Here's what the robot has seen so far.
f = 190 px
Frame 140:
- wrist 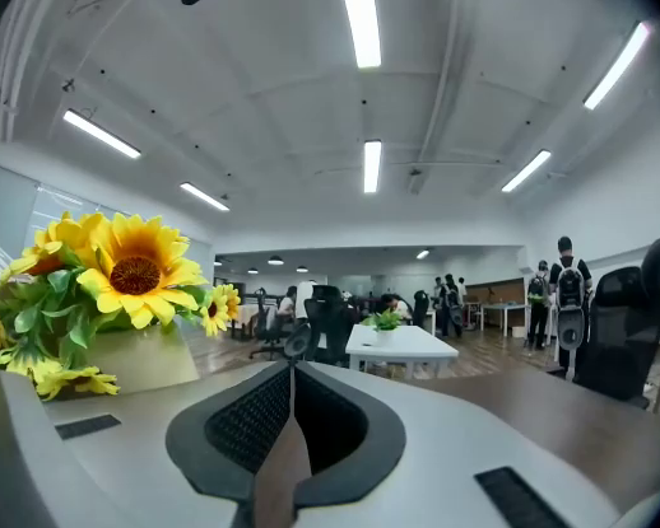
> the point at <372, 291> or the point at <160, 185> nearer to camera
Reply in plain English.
Of the point at <372, 291> and the point at <160, 185>, nearest the camera position is the point at <160, 185>.
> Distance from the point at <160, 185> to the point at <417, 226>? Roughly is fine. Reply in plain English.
From the point at <417, 226> to the point at <160, 185> it is 5.4m.
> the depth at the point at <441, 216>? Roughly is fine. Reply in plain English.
The point at <441, 216> lies at roughly 3.8m from the camera.
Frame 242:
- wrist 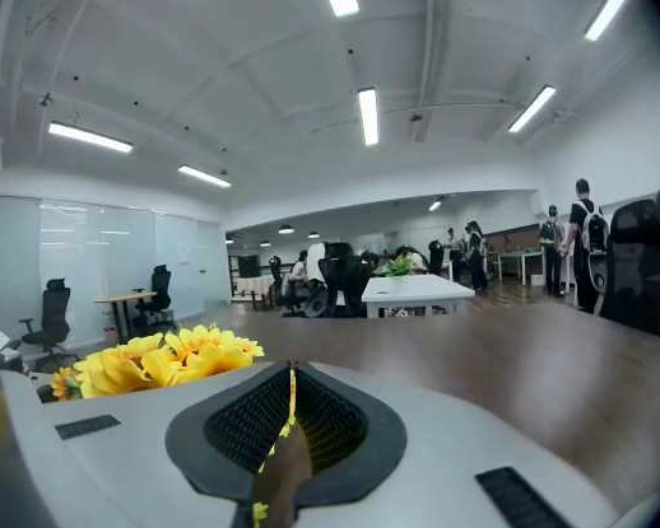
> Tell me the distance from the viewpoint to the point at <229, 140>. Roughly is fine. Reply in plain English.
From the lens, the point at <229, 140> is about 3.0m away.
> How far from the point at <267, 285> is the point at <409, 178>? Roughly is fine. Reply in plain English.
distance from the point at <409, 178> to the point at <267, 285> is roughly 3.5m
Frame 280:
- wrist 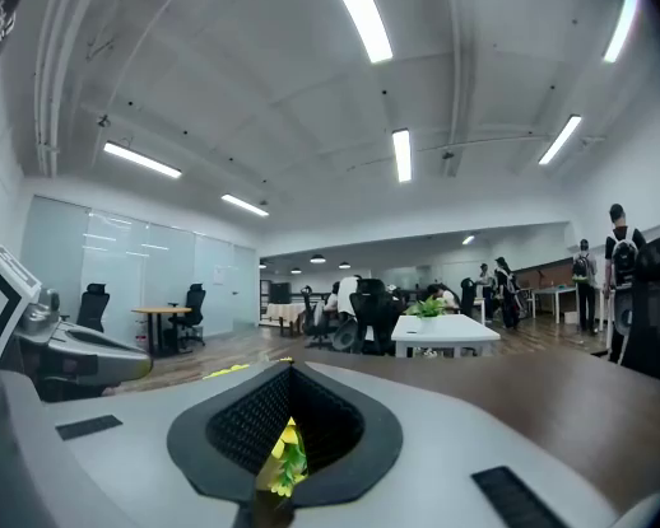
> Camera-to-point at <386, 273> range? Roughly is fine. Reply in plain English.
The distance between the camera and the point at <386, 273> comes out to 4.9m.
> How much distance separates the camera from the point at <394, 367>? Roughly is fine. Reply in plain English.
The z-distance from the camera to the point at <394, 367> is 0.6m.
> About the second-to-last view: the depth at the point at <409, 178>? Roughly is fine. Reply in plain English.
Seen from the camera, the point at <409, 178> lies at a depth of 3.6m.
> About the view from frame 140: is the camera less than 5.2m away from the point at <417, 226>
Yes
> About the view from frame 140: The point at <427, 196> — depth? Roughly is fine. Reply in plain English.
The point at <427, 196> has a depth from the camera of 3.9m.
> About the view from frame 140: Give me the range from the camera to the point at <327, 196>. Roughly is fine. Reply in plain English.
Measured from the camera, the point at <327, 196> is 4.3m away.
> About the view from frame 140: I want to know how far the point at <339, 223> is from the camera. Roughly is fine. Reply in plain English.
The point at <339, 223> sits 4.2m from the camera.
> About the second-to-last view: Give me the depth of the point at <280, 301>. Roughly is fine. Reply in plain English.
In camera coordinates, the point at <280, 301> has a depth of 2.8m.
